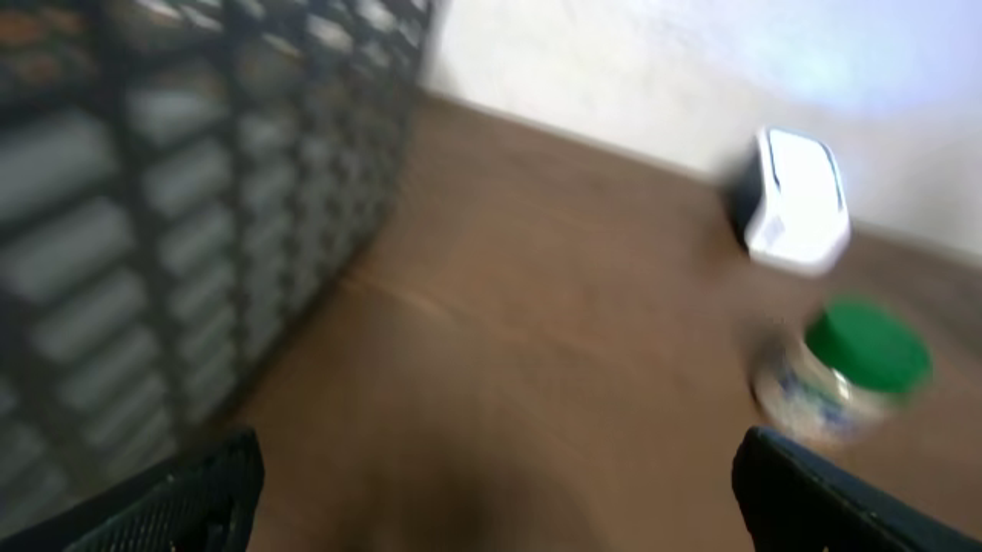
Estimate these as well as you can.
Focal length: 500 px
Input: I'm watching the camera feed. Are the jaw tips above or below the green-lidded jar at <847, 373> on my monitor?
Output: In the camera image, the jaw tips are below the green-lidded jar at <847, 373>.
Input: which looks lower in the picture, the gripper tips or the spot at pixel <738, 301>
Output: The gripper tips are lower in the picture.
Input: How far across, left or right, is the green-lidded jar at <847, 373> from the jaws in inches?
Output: Something like 8.2 inches right.
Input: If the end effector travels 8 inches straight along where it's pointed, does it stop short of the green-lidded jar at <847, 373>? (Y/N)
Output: N.
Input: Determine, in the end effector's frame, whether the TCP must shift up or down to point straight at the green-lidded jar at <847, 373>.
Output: Go down.
